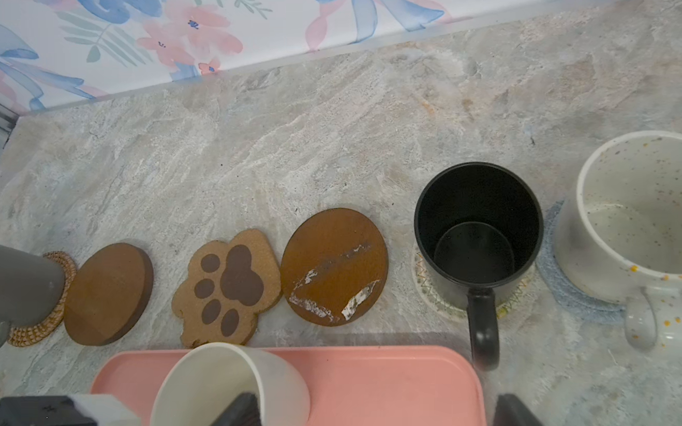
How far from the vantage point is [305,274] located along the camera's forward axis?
360mm

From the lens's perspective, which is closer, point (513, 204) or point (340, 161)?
point (513, 204)

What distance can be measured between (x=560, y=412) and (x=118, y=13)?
63.6cm

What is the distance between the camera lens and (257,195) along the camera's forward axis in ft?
1.445

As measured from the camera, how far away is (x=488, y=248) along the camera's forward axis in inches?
11.83

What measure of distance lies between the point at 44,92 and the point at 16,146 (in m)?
0.106

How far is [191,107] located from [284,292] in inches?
13.15

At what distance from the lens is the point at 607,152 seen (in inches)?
8.38

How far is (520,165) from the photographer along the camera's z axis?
0.334 metres

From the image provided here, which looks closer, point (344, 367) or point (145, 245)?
point (344, 367)

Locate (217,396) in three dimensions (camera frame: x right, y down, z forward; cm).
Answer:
(-9.4, 13.4, 28.4)

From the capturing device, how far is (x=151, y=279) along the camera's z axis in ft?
1.438

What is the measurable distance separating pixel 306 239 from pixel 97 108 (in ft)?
1.571

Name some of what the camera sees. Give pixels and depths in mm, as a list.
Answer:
- paw coaster (228, 288): 392 mm
- black cup (477, 238): 307 mm
- speckled cup (658, 220): 248 mm
- rattan coaster (56, 319): 451 mm

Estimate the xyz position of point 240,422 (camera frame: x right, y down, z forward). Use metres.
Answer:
(-0.023, 0.047, 0.086)

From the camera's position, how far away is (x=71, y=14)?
497 mm

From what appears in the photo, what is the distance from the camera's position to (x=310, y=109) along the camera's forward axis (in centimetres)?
45.9

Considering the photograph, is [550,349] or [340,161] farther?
[340,161]
